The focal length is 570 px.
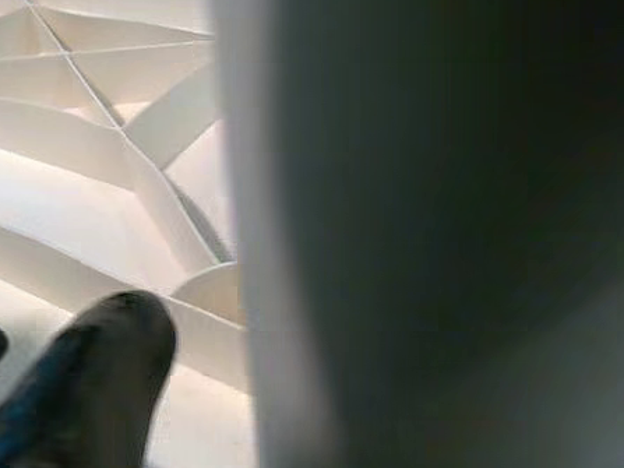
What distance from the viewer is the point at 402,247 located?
0.077 m

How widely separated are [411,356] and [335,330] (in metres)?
0.011

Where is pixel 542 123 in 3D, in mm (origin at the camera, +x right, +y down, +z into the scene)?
(29, -14, 73)

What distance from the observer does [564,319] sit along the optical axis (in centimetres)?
8.4

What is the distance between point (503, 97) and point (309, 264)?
0.033m

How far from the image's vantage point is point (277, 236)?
0.081 meters

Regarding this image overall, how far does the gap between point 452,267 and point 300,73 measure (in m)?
0.034

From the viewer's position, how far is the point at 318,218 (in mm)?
80

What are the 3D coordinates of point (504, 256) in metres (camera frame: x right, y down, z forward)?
(0.025, 0.003, 0.076)

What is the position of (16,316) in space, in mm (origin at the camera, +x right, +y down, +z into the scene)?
(-91, 25, 166)

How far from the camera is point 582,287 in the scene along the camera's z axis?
8.2 cm

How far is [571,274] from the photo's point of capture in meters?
0.081

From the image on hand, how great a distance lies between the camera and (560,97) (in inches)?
2.81

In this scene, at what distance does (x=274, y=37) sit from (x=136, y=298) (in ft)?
0.173

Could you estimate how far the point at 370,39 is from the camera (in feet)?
0.237

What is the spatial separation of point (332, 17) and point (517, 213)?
0.034 m

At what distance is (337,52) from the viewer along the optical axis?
7.5 cm
